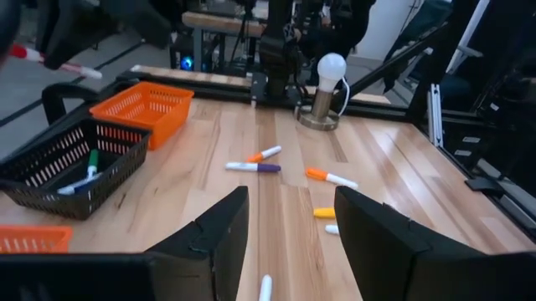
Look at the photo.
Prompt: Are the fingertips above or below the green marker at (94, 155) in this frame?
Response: below

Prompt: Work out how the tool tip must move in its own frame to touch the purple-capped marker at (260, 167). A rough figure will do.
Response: 1 in left, 5 in down and 12 in forward

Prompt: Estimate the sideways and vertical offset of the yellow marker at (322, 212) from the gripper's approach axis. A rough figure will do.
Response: 2 in right and 6 in down

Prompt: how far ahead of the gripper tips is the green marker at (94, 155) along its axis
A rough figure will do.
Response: about 11 in

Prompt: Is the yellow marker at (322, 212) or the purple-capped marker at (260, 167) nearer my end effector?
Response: the yellow marker

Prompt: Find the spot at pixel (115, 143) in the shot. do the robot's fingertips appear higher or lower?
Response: lower

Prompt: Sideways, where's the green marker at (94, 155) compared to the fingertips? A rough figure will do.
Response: 11 in left

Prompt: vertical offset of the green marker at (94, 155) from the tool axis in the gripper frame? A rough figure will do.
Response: 3 in down

